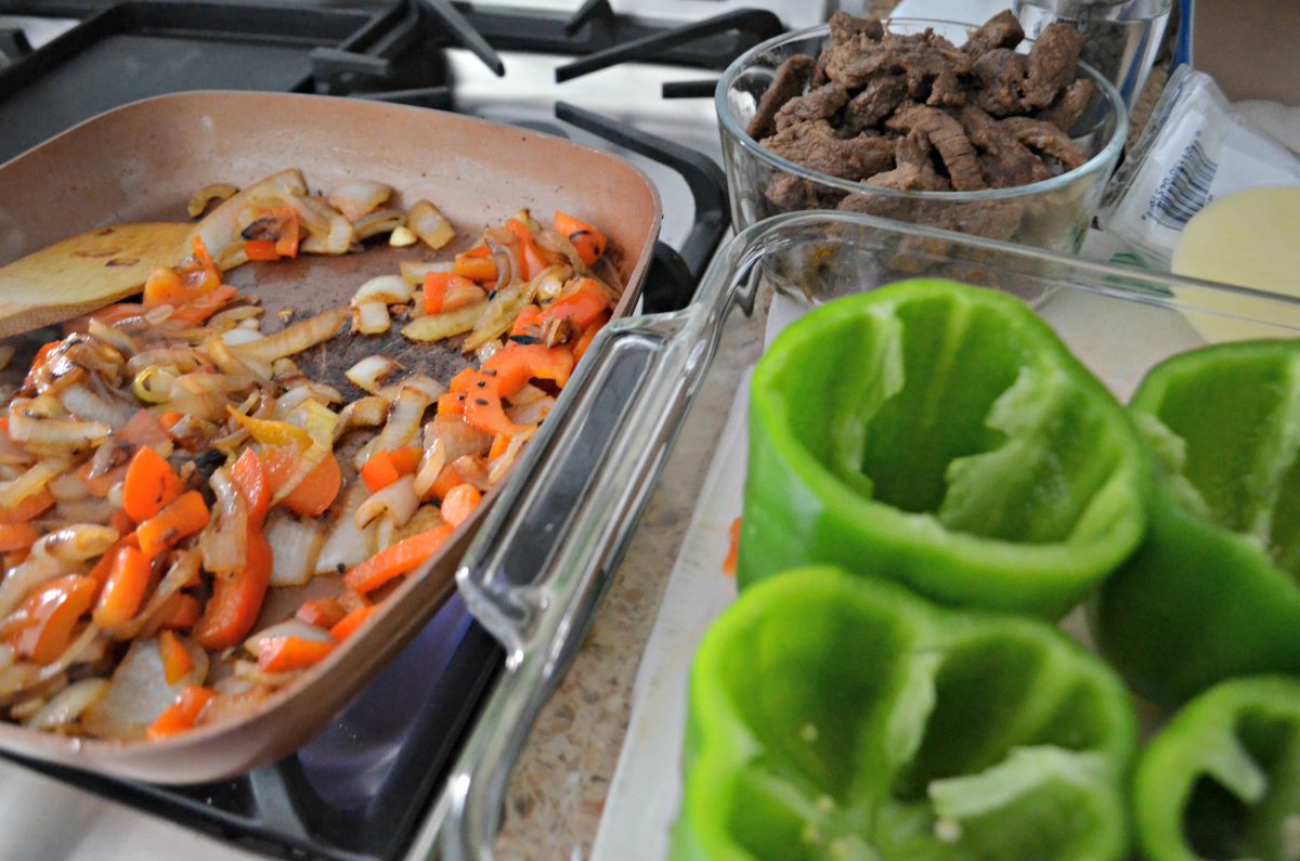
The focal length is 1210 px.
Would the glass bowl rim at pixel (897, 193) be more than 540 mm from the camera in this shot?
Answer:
nope
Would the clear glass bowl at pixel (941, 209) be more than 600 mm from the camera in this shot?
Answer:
nope
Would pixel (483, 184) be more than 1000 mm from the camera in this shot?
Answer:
nope
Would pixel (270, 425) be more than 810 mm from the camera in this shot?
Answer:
nope
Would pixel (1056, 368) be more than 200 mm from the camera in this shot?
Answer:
yep
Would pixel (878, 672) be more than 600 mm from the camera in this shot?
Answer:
nope
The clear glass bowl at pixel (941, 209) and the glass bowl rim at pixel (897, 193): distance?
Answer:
I'd say 17 mm.
